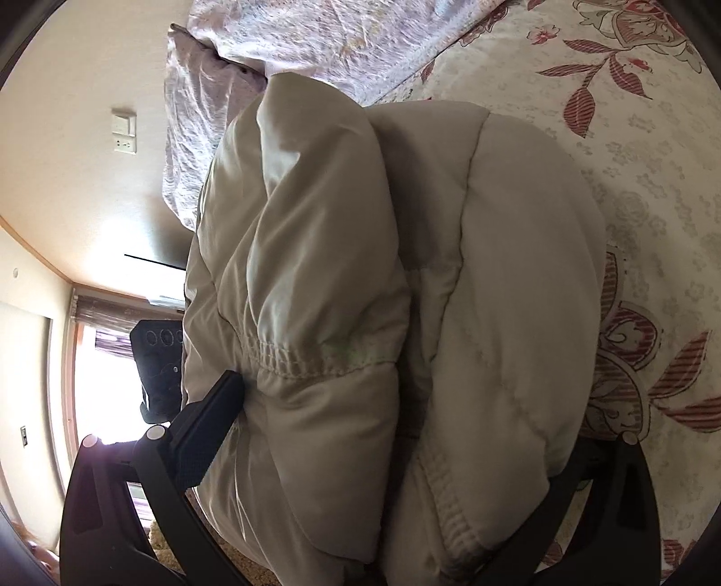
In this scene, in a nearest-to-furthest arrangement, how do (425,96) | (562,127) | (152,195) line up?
(562,127), (425,96), (152,195)

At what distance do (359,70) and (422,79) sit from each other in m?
0.09

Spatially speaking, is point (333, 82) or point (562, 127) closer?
point (562, 127)

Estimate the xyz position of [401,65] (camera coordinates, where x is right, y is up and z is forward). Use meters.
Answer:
(0.042, 0.232, 0.210)

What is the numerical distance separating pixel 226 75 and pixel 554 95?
41.7 cm

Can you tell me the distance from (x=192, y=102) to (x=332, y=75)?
26.7 cm

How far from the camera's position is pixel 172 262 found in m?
1.40

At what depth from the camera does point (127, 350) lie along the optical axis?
2680 millimetres

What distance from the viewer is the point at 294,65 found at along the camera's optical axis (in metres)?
0.25

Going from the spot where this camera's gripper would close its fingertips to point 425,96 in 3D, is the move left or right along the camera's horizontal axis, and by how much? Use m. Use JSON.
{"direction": "right", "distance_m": 0.054}

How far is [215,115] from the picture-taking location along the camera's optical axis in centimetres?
33.1

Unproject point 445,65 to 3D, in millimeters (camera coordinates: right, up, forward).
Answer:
(73, 195, 170)

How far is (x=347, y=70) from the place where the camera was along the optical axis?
0.773 feet

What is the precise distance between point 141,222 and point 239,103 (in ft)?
3.31

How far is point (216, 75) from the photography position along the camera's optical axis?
27.4cm

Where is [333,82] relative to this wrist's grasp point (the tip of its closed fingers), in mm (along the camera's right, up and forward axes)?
(-32, 283, 127)

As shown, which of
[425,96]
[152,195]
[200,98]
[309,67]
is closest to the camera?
[425,96]

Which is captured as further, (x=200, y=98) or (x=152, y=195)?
(x=152, y=195)

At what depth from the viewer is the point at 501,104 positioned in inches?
4.90

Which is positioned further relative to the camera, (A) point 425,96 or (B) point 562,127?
(A) point 425,96

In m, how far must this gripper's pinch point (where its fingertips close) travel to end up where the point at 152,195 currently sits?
1.06

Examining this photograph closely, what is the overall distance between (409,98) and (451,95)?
0.06 m

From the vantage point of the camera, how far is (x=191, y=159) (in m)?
0.45

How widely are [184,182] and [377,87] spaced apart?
0.51m

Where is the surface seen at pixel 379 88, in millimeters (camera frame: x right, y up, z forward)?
(21, 225, 245)

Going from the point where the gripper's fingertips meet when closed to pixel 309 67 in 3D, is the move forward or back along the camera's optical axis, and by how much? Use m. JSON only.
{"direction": "forward", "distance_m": 0.117}

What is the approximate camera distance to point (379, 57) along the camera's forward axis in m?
0.21
